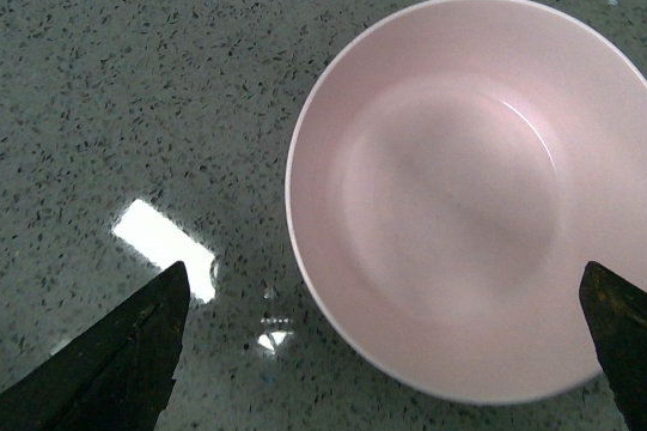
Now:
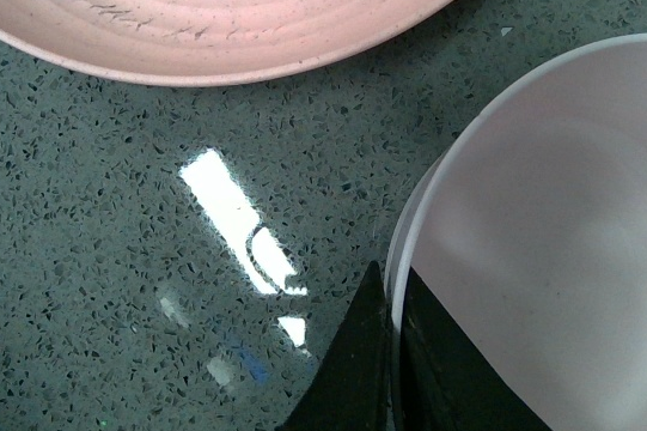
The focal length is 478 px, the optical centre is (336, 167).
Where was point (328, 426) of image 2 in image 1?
on the gripper
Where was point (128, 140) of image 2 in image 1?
out of view
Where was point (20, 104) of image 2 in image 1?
out of view
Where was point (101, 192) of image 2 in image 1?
out of view
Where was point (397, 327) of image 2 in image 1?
on the gripper
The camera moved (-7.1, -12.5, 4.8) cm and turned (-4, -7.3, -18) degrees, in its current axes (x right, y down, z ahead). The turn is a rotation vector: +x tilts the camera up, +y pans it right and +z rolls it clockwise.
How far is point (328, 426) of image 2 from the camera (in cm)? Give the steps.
Match in image 1: it moves with the camera, so can't triangulate
Depth ~ 6.0 cm
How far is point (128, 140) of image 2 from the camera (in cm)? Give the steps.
Match in image 1: out of view, so can't triangulate
Depth ~ 15.4 cm
